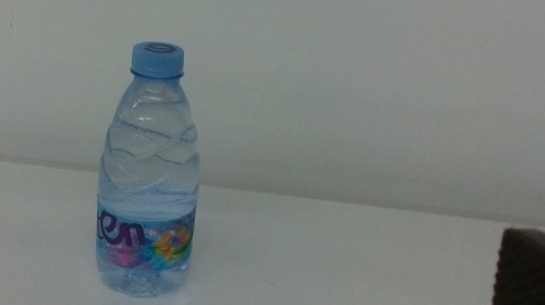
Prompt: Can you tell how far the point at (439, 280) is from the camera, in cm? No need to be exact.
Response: 53 centimetres

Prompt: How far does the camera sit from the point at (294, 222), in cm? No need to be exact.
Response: 58 centimetres

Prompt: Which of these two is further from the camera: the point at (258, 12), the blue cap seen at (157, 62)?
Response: The point at (258, 12)

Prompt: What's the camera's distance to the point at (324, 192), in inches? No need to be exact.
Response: 27 inches

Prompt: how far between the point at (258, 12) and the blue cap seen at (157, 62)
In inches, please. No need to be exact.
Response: 9 inches

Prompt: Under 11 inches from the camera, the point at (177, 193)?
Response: No

